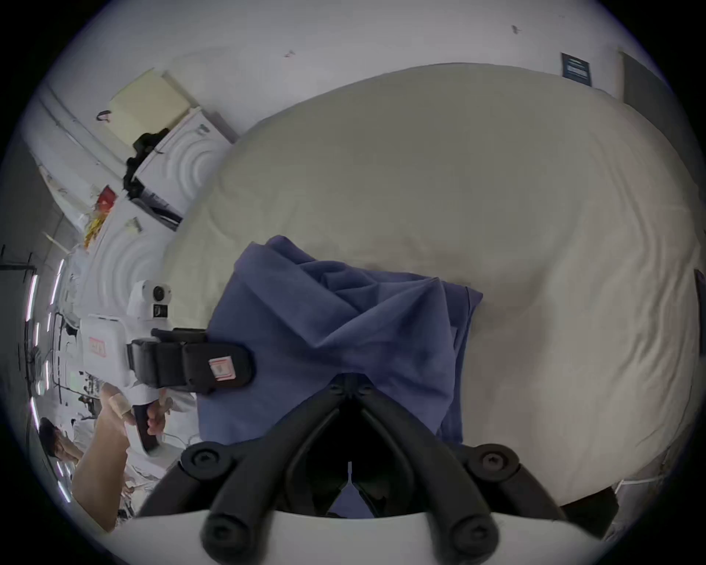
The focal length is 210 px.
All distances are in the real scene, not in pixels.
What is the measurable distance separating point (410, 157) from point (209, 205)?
62.0 cm

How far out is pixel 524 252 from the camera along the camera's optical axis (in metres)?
0.156

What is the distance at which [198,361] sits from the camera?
0.422 ft

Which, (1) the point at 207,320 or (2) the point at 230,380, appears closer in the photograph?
(2) the point at 230,380

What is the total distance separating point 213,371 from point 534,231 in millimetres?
322

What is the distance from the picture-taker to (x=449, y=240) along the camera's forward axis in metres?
0.193

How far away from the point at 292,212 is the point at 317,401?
29.6 centimetres

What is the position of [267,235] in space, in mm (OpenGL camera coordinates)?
(-137, 76, -312)

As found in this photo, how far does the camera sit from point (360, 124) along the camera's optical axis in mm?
359

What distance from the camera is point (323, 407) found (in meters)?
0.071

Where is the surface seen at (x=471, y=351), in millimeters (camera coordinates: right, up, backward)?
(98, -56, -148)

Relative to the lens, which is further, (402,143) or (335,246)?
(402,143)

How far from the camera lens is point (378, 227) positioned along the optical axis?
23.3 cm

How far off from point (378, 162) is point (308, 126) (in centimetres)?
35.7

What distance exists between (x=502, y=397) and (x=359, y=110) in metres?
0.589

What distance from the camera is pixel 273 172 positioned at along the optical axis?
0.409 meters

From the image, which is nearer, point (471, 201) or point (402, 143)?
point (471, 201)

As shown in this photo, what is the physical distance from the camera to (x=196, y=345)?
0.133 meters

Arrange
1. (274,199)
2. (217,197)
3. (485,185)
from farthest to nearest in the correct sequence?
(217,197) → (274,199) → (485,185)

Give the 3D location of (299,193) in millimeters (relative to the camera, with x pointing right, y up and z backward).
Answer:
(-91, 152, -325)

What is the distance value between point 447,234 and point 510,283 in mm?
79

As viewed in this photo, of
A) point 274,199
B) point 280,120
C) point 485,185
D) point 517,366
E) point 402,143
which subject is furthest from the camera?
point 280,120

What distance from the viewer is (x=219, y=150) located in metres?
0.888
